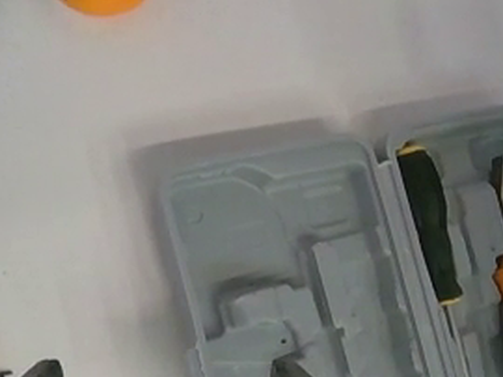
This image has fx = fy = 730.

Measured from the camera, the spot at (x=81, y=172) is 13.1 in away.
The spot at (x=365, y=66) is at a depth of 16.7 in.
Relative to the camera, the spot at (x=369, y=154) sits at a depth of 15.1 in.
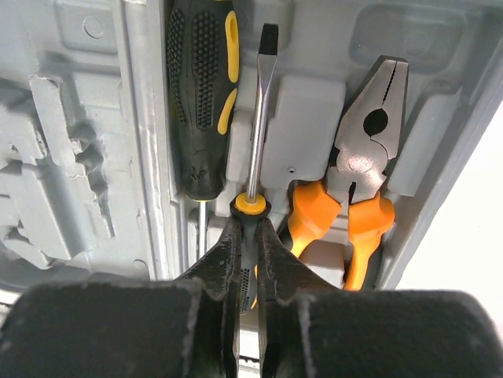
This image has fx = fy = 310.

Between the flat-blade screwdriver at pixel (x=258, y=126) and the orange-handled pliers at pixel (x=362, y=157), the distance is 1.7 in.
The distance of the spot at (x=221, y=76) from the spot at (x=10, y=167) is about 5.2 in.
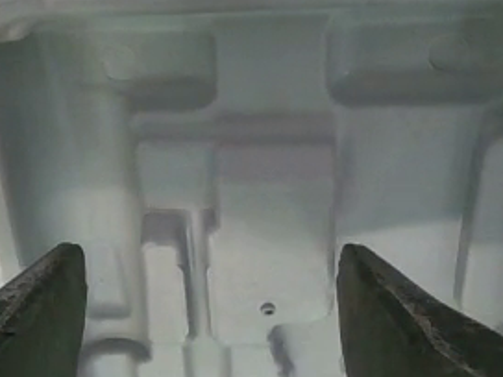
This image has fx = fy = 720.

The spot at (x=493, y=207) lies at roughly 6.2 in from the camera.
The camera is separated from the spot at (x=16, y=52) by 5.5 in.
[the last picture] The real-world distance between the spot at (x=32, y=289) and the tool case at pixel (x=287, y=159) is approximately 2.4 in.
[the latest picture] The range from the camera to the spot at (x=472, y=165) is 6.1 in.
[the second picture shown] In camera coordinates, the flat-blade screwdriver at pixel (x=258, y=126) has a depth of 4.5 in.
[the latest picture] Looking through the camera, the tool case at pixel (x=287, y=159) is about 6.0 in away.
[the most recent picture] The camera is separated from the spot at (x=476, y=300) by 6.7 in.
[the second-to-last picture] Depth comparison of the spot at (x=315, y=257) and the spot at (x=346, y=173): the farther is the spot at (x=315, y=257).
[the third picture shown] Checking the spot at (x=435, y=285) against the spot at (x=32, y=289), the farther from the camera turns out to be the spot at (x=435, y=285).
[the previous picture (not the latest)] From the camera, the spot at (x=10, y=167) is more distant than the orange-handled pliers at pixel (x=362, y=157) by 1.5 in.
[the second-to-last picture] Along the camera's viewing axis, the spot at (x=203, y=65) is 4.1 in out.
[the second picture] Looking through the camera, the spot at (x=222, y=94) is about 4.4 in away.
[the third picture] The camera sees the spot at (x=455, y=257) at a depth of 6.8 in.
